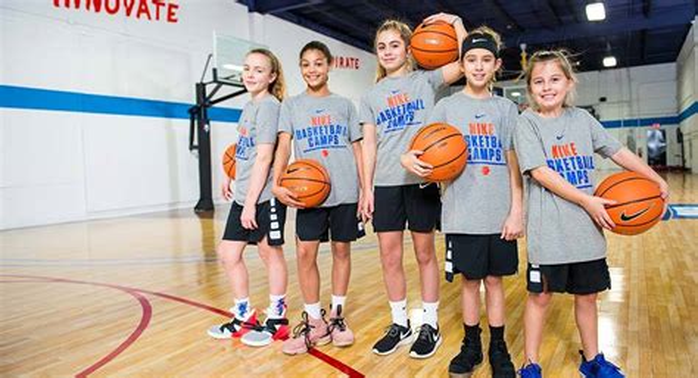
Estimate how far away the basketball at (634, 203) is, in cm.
175.5
